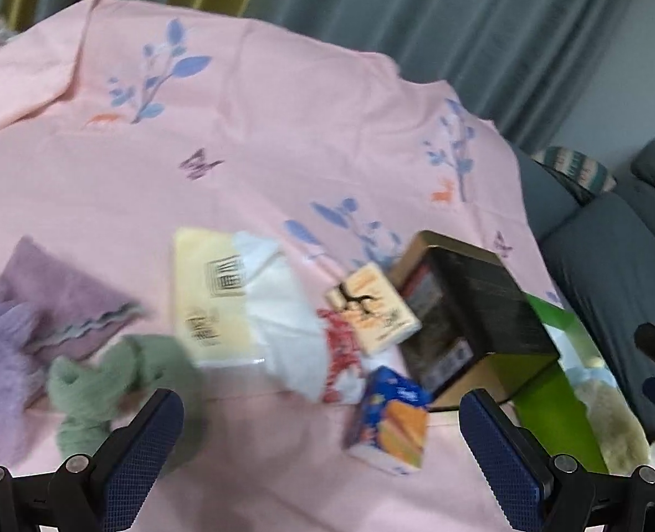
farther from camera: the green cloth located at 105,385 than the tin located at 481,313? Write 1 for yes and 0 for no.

0

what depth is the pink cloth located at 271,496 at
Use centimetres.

17.2 cm

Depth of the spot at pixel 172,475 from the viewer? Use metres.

0.157 m

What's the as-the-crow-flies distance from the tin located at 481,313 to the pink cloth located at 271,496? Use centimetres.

20.2 cm

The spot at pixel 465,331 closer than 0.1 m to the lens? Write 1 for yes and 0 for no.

0

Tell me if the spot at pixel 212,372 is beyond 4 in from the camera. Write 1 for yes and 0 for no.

1

